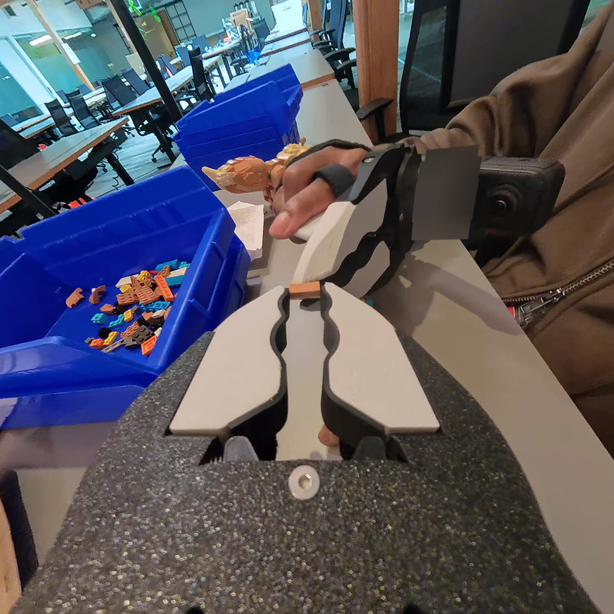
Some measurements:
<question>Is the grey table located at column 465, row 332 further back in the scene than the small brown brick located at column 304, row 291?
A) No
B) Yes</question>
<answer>B) Yes</answer>
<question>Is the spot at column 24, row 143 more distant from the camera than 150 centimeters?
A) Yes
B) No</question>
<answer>A) Yes</answer>
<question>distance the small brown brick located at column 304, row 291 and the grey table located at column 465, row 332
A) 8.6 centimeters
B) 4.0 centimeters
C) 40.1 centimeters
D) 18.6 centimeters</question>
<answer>D) 18.6 centimeters</answer>
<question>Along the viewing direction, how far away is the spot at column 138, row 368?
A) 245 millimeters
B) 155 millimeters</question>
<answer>B) 155 millimeters</answer>
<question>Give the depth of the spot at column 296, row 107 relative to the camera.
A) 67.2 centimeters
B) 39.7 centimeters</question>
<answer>A) 67.2 centimeters</answer>
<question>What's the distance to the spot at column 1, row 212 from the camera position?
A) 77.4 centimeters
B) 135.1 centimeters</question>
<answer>B) 135.1 centimeters</answer>
